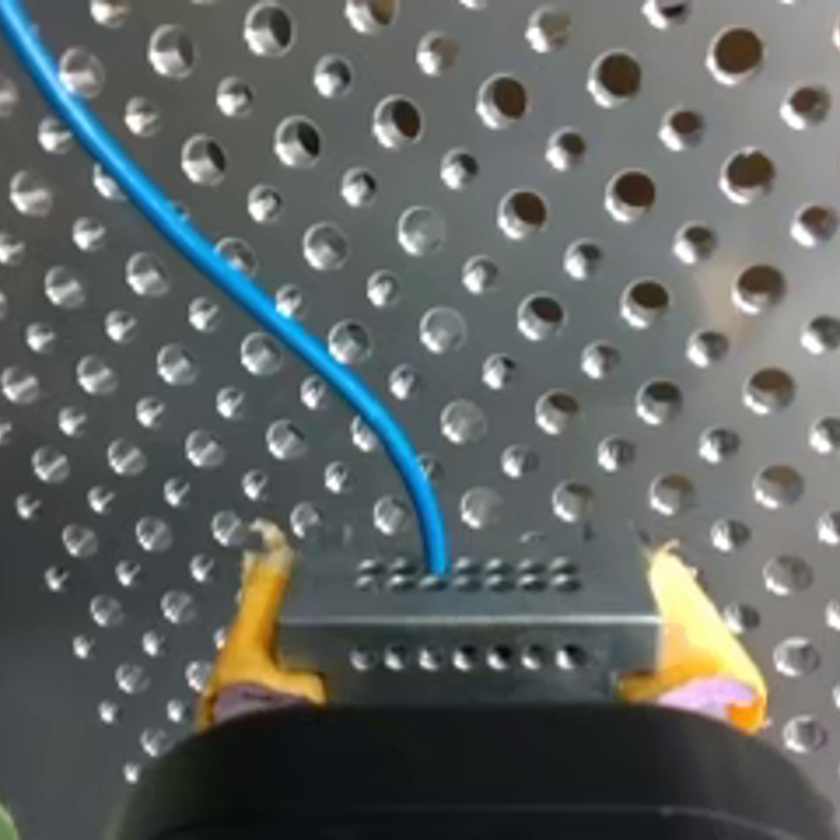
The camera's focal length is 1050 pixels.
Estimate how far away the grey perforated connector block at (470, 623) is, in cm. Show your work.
Real span ≈ 4.0 cm
Endpoints: (281, 623), (659, 623)
Span in pixels = 659 - 281 = 378 px
Depth = focal length * real span / span in pixels = 1050 * 4.0 / 378 = 11.1 cm
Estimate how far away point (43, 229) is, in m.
0.220
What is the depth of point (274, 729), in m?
0.084
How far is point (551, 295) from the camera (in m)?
0.200
